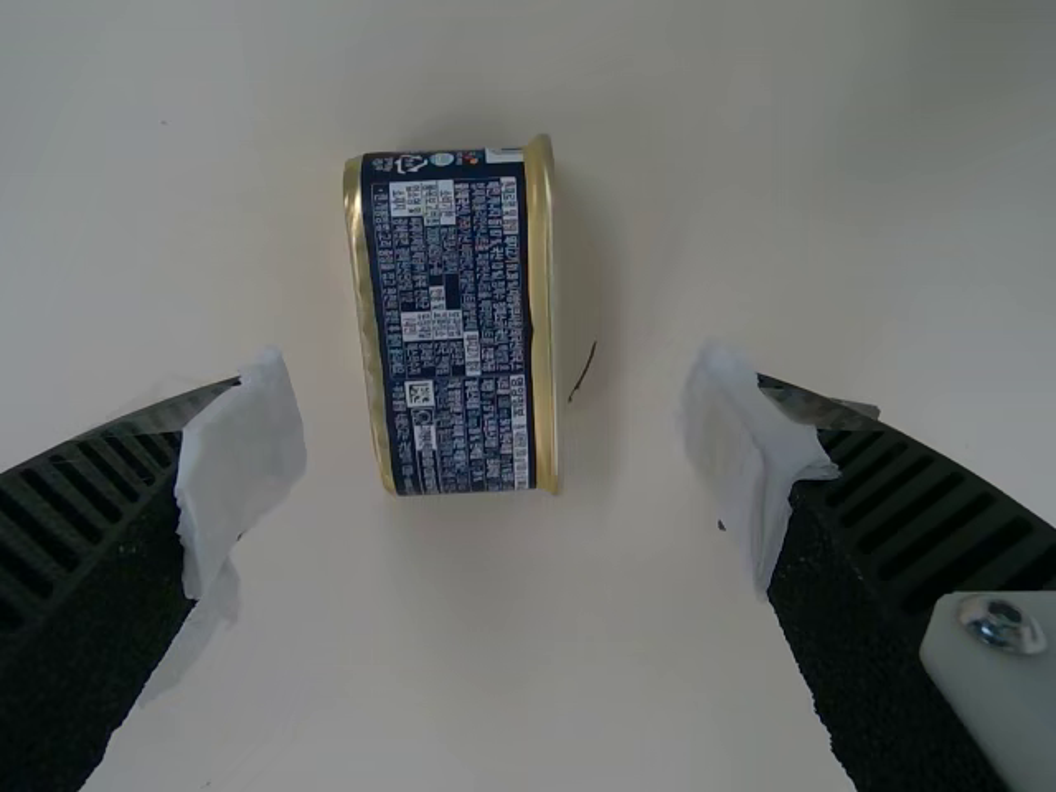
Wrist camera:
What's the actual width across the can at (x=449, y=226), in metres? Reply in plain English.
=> To fit around the can at (x=449, y=226), the fingers should spread 0.049 metres.
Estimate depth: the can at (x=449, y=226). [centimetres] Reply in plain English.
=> Measured from the camera, the can at (x=449, y=226) is 15.8 centimetres away.
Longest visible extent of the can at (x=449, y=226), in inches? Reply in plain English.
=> Based on the photo, the length of the can at (x=449, y=226) is estimated at 3.5 inches.
